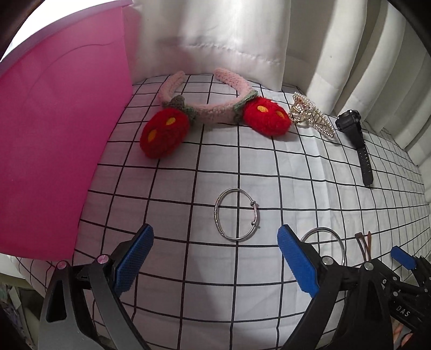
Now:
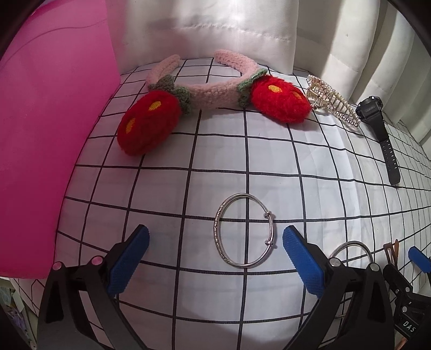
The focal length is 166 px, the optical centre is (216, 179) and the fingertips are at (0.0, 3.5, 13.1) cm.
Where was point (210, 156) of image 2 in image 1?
[211, 161]
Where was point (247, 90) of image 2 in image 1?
[240, 110]
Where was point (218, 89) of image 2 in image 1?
[218, 109]
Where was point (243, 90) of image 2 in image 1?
[237, 110]
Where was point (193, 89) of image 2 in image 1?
[199, 109]
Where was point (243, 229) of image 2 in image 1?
[235, 213]
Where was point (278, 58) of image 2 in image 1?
[269, 78]
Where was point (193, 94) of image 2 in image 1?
[199, 113]
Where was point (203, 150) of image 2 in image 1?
[206, 156]
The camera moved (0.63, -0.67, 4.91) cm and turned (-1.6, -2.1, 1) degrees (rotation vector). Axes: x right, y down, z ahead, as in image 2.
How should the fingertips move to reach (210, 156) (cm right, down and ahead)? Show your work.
Match in image 1: (211, 161)
Lens distortion: small
Without the rotation = (211, 161) rotated by (1.6, 2.1, -1) degrees = (217, 156)
Shift in x = 217 − 210 = 7 px, too small to triangulate
Estimated depth ≈ 14.2 cm
Right of the camera = (x − centre x) × depth / focal length = (210 − 216) × 14.2 / 166 = -0.5 cm
Down from the camera = (y − centre y) × depth / focal length = (156 − 179) × 14.2 / 166 = -2.0 cm
Offset = (right, down, depth) − fingertips = (-0.5, -2.0, 14.2) − (0.0, 3.5, 13.1) = (-0.5, -5.5, 1.1) cm
Between the fingers? no
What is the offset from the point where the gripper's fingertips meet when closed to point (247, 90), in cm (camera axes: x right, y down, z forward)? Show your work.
Match in image 1: (240, 110)
Lens distortion: too large to triangulate
Estimated depth ≈ 14.9 cm
Right of the camera ≈ 3.2 cm
Down from the camera ≈ -9.1 cm
Offset = (right, down, depth) − fingertips = (3.2, -9.1, 14.9) − (0.0, 3.5, 13.1) = (3.2, -12.6, 1.8) cm
Between the fingers? no
